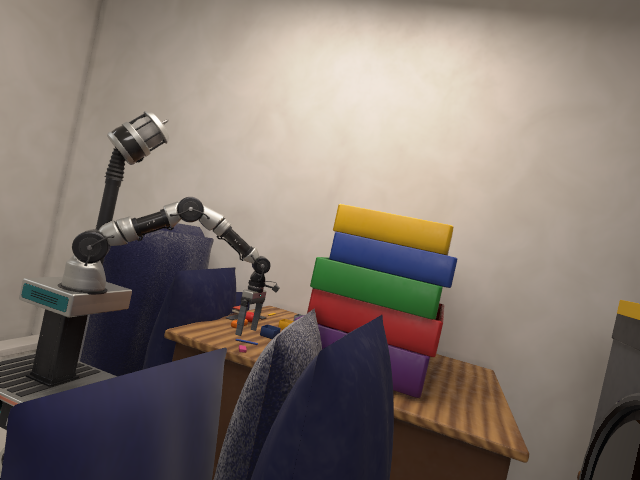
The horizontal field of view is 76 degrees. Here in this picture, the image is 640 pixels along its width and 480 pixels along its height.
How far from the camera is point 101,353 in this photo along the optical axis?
6.881 feet

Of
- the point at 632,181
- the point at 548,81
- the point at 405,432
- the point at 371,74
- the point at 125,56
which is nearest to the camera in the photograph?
the point at 405,432

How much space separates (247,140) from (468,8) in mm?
1643

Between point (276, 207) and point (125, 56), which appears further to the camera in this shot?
point (125, 56)

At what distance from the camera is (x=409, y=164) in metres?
2.548

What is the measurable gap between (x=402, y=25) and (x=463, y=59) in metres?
0.459

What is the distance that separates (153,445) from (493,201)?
216.3 cm

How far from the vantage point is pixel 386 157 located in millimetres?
2594

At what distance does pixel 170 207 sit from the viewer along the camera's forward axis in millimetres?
1515

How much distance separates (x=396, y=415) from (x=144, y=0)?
3531 millimetres

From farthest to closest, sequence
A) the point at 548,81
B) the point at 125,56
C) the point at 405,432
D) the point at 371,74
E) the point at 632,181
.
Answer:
the point at 125,56, the point at 371,74, the point at 548,81, the point at 632,181, the point at 405,432

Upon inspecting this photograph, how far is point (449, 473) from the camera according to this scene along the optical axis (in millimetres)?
1388

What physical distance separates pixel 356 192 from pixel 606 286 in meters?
1.491

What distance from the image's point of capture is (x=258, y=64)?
2907mm

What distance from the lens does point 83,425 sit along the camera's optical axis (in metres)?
0.729

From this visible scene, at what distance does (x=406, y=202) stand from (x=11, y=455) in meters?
2.228

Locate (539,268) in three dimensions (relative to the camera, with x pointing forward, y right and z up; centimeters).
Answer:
(229.8, 123.9, -16.1)

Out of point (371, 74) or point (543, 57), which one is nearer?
point (543, 57)

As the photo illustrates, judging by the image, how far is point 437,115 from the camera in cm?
251.4

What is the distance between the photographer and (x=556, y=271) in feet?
7.455

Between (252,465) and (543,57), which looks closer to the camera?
(252,465)

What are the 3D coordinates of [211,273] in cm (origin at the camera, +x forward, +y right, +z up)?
(214.2, -57.1, -17.6)

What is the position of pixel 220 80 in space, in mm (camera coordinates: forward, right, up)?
(2994, -732, 1173)
